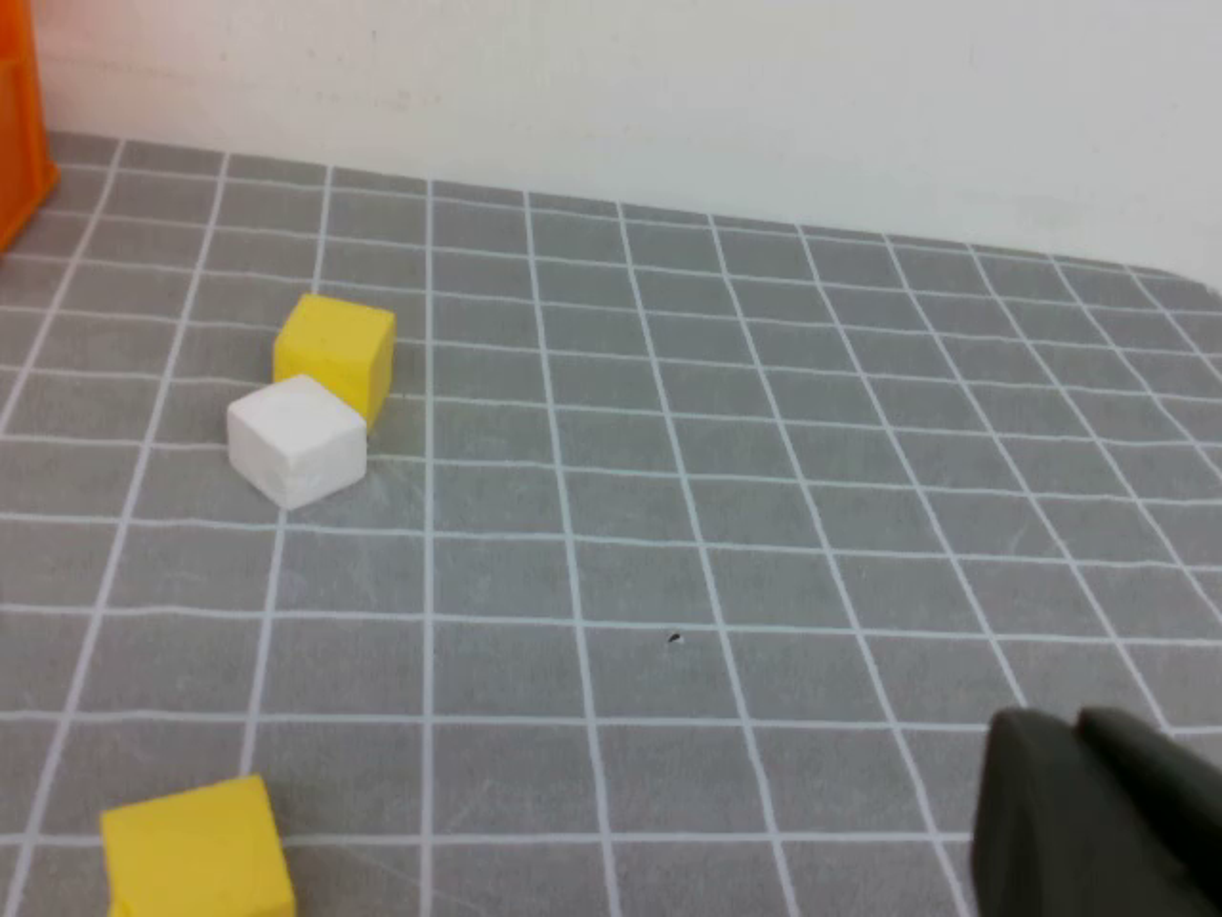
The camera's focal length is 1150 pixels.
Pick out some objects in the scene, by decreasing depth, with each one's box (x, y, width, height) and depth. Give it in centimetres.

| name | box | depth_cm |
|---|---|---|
| yellow cube | [273, 294, 122, 132] | 42.2 |
| white cube | [227, 374, 140, 136] | 38.7 |
| yellow cube | [101, 776, 195, 141] | 26.3 |

